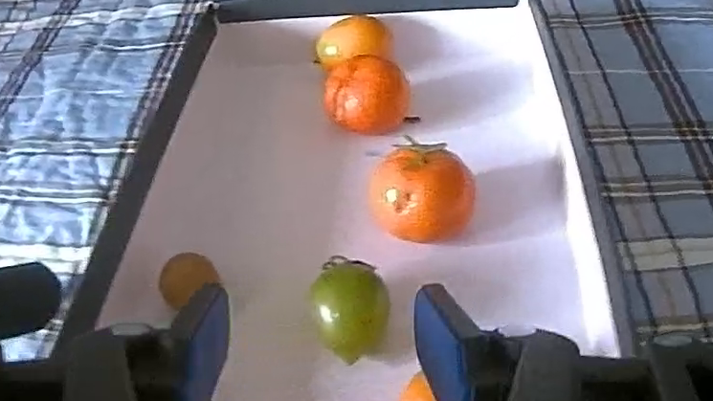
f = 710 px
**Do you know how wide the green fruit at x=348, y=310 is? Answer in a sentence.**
Edge to edge, the green fruit at x=348, y=310 spans 2.4 cm.

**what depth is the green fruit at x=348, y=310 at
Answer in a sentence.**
The depth of the green fruit at x=348, y=310 is 22.2 cm.

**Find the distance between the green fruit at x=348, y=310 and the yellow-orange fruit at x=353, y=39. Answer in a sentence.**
The estimated distance from the yellow-orange fruit at x=353, y=39 to the green fruit at x=348, y=310 is 16.5 cm.

